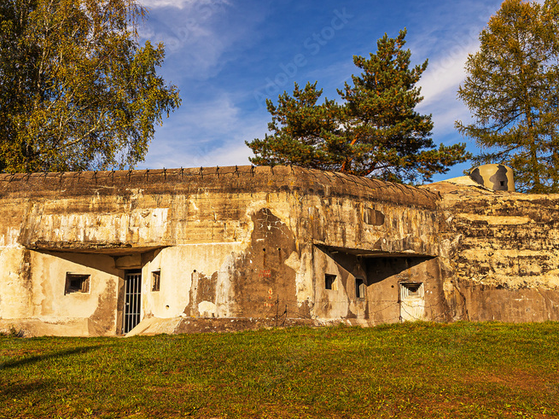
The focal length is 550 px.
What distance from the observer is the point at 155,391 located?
24.5 feet

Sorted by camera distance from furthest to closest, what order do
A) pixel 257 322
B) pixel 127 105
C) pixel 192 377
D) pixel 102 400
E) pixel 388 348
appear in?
pixel 127 105, pixel 257 322, pixel 388 348, pixel 192 377, pixel 102 400

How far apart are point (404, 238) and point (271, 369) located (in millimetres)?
7261

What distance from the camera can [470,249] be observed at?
1554cm

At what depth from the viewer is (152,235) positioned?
13180 mm

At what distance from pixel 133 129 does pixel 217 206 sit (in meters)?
8.75

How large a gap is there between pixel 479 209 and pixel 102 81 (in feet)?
46.0

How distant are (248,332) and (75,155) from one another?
11.4 m

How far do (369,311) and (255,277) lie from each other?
403 centimetres

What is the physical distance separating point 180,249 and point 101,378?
17.4ft

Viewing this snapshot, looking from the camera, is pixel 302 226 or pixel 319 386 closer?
pixel 319 386

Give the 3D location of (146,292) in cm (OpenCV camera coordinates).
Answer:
(-336, 208, 1375)

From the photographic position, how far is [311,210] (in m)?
13.3

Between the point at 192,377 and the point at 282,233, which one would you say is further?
the point at 282,233

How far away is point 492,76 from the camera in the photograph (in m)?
23.8

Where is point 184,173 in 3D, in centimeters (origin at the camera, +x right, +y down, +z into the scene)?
(-235, -89, 1346)

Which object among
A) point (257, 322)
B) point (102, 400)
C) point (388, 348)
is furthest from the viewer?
point (257, 322)

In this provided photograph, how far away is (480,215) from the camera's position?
15.8 meters

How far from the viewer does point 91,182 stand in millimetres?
13612

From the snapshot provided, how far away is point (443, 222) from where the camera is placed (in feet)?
51.7

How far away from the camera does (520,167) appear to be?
23.1 metres

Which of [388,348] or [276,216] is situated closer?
[388,348]

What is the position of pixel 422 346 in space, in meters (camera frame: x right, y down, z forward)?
(2.71, 2.61, 10.75)
